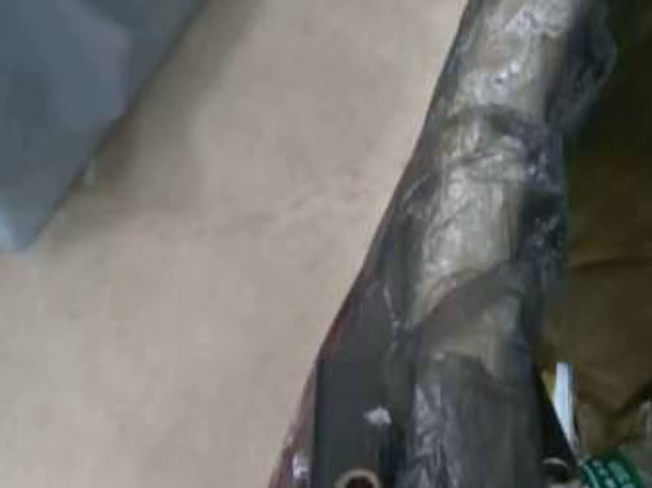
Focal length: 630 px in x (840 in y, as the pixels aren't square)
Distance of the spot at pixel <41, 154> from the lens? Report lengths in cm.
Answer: Maybe 51.4 centimetres.
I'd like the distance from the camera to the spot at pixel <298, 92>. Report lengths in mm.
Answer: That's 738 millimetres.
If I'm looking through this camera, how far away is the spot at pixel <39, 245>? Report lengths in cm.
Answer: Roughly 62.2 centimetres from the viewpoint.
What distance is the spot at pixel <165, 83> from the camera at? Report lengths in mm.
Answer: Its depth is about 741 millimetres.
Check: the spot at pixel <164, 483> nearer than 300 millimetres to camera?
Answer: No
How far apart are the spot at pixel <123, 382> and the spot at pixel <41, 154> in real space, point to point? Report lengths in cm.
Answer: Approximately 15.6 centimetres.
